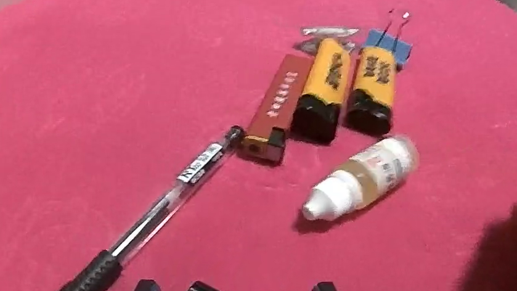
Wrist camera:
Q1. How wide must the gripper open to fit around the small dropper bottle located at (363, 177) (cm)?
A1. 2.0 centimetres

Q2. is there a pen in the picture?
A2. yes, there's a clear pen with a black grip on the left.

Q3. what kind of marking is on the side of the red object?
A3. a line of pale characters

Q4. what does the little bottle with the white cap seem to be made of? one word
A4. plastic

